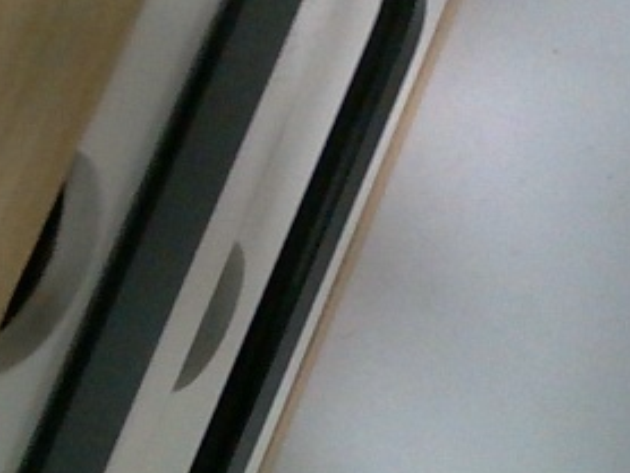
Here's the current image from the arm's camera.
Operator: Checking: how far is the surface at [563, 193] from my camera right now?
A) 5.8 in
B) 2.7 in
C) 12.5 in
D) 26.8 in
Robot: C
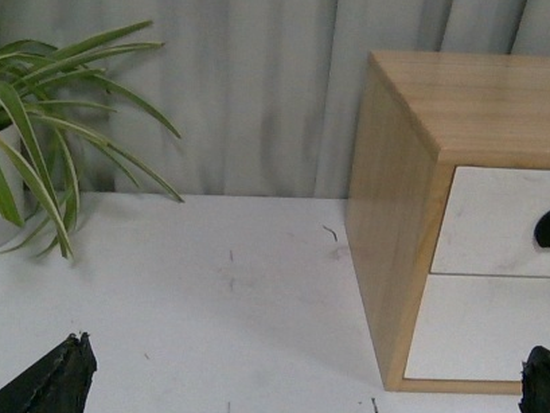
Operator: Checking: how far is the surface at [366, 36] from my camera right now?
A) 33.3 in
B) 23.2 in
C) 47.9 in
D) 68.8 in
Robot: B
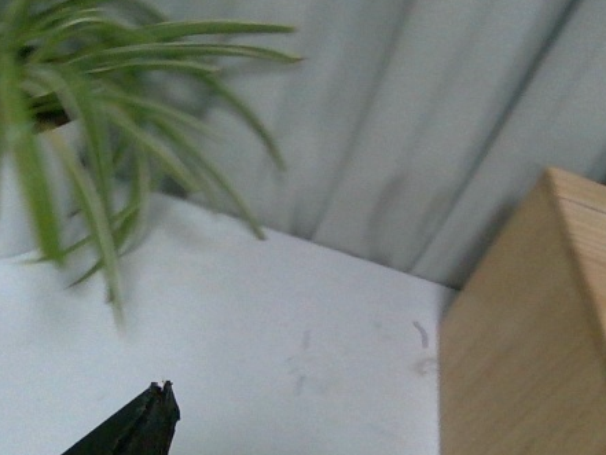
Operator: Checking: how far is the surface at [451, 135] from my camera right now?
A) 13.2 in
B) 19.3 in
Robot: B
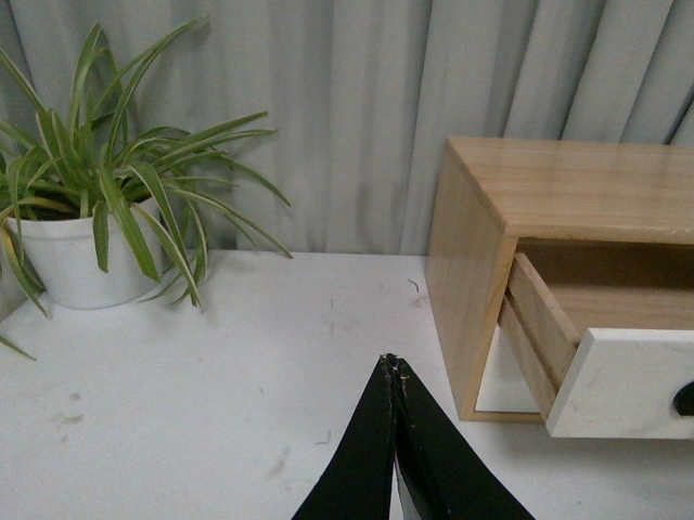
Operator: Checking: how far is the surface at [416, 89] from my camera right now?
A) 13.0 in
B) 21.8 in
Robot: B
